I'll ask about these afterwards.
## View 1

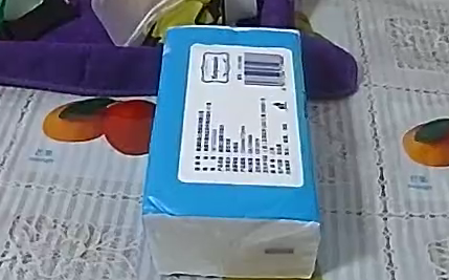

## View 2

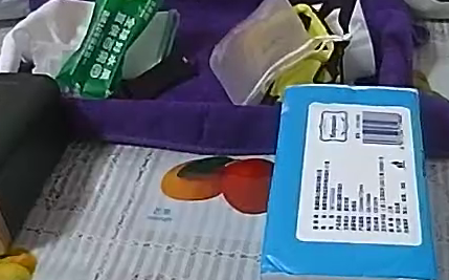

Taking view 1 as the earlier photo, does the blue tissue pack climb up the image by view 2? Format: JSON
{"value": "no"}
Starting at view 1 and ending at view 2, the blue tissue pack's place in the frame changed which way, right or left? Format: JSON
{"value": "right"}
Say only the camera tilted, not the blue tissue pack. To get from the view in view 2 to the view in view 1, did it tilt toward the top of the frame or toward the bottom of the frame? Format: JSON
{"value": "toward the bottom of the frame"}
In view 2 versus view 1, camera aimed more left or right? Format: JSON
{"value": "left"}
